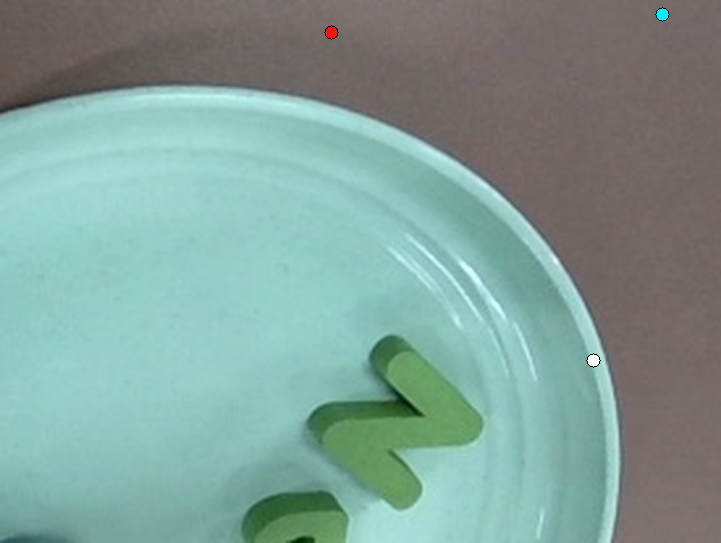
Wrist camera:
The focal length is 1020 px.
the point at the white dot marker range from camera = 0.216m.
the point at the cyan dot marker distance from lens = 0.226m.
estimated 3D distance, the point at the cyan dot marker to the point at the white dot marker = 0.079m.
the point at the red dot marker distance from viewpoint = 0.203m.
